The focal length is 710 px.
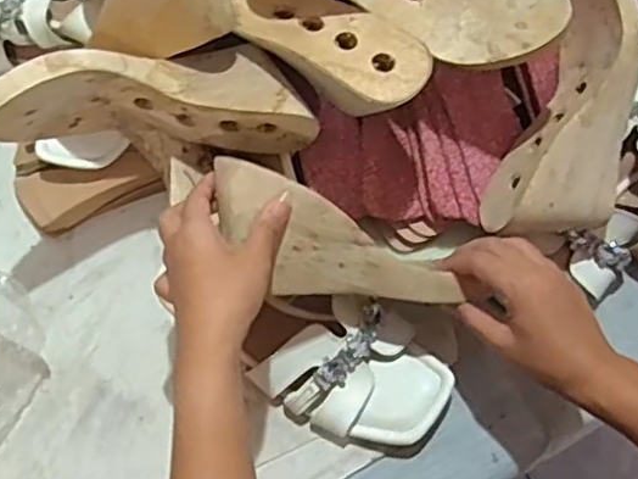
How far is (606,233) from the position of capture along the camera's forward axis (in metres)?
0.552

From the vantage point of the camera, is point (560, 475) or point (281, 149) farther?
point (560, 475)

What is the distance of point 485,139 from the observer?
1.815ft

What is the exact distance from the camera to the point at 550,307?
0.445 m

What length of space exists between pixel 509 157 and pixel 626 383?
0.191 m

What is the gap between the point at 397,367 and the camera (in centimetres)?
54.0

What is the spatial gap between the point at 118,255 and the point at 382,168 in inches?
9.19

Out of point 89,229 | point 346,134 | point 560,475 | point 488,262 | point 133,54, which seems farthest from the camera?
point 560,475

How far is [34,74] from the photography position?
0.458 m

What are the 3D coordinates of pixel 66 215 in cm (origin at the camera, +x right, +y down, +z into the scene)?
(-21.8, -2.2, 62.0)

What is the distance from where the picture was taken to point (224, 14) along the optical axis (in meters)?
0.493

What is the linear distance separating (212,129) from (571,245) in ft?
0.963

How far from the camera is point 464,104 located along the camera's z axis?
545 mm

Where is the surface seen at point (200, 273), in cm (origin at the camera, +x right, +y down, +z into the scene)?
(-6.7, 1.9, 41.0)

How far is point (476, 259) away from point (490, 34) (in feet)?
0.518

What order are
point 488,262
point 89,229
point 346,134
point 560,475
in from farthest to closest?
point 560,475 > point 89,229 > point 346,134 > point 488,262

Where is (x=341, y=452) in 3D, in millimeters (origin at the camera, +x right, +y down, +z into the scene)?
(17, 155, 539)

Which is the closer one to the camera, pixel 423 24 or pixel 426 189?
pixel 423 24

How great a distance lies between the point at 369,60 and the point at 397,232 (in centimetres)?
15.5

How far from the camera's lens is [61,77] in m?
0.468

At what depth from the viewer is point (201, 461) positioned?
363mm

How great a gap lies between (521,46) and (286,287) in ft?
0.750

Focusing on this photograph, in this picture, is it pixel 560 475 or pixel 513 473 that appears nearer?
pixel 513 473
